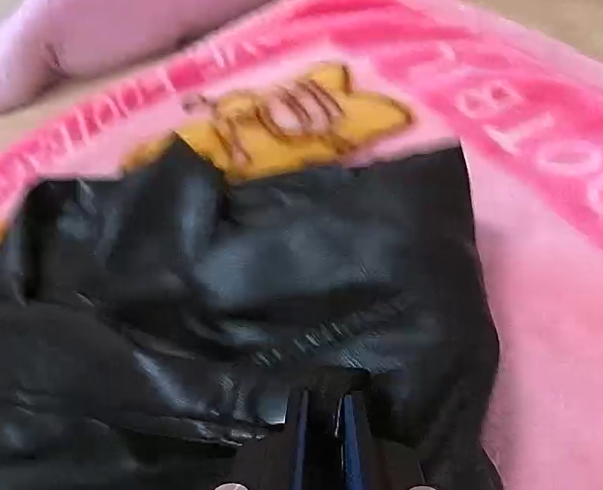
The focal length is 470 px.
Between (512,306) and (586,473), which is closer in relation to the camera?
(586,473)

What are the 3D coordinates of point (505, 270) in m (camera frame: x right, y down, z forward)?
(0.087, 0.010, 0.187)

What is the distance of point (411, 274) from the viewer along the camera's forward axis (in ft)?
0.505

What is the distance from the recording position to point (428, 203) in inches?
6.67

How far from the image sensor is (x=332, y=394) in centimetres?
13.1

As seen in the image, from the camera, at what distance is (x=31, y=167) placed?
0.433m

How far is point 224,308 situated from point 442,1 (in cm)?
42.5

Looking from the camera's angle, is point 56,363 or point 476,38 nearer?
point 56,363

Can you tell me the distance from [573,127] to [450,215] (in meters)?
0.142

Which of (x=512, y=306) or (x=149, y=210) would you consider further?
(x=149, y=210)

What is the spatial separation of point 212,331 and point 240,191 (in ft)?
0.347

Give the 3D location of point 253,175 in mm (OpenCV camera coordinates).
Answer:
(-31, -44, 294)

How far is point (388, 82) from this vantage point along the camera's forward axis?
329mm

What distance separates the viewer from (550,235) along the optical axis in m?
0.191

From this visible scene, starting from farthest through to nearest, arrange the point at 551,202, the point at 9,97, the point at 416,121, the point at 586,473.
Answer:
1. the point at 9,97
2. the point at 416,121
3. the point at 551,202
4. the point at 586,473

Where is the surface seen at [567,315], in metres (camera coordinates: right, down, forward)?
(0.104, 0.026, 0.162)

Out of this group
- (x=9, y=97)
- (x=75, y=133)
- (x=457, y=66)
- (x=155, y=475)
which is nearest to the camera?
(x=155, y=475)

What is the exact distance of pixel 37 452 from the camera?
16.1 cm

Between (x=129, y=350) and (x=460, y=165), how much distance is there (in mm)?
149

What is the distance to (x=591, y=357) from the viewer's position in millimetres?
146

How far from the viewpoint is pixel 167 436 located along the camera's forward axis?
0.148 meters

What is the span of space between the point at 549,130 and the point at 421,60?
0.436 ft

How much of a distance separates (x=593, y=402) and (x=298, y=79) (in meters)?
0.323
